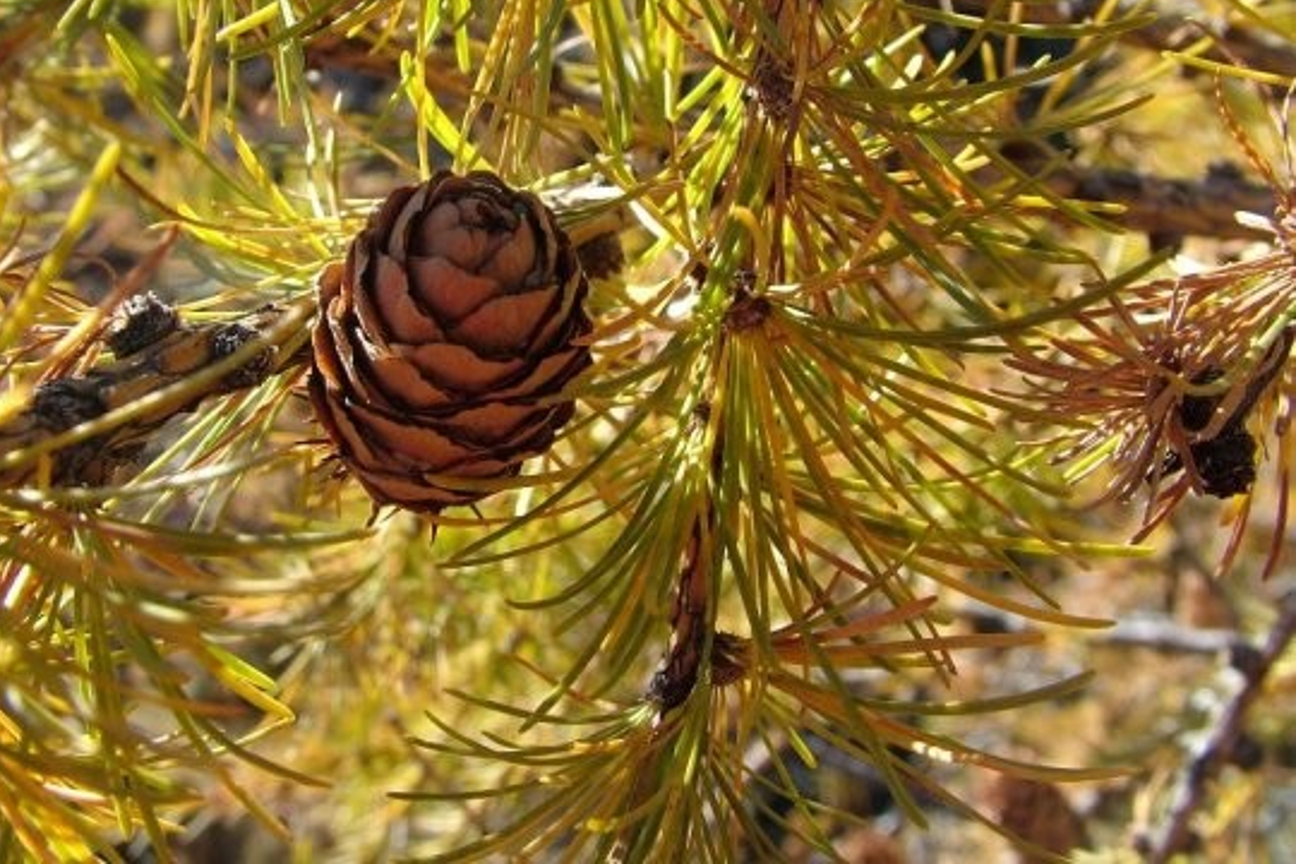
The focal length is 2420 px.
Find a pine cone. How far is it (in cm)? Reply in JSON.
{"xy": [450, 342], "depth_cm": 21.0}
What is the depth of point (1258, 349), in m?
0.223
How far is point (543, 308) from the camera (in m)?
0.213
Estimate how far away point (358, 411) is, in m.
0.211
